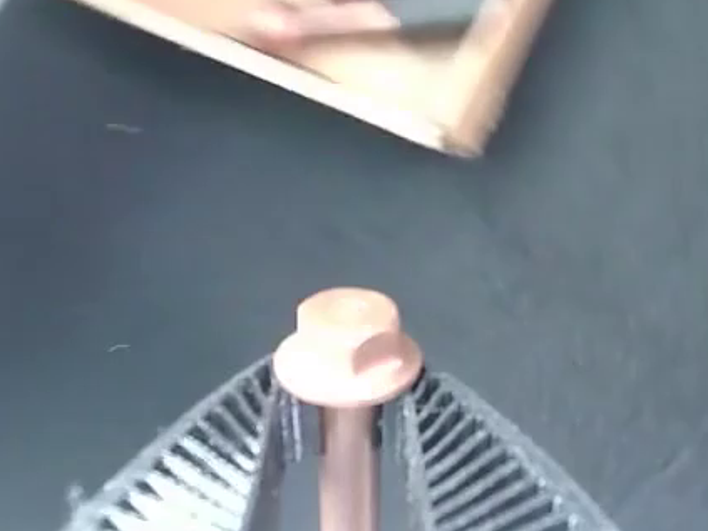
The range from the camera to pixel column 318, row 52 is 9.4 inches.
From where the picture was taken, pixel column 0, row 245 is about 12.1 inches away.
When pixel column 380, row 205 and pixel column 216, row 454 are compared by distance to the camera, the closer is pixel column 216, row 454.
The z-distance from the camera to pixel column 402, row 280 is 9.6 inches.
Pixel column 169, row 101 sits 10.7 inches from the camera.
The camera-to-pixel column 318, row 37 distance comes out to 9.4 inches.
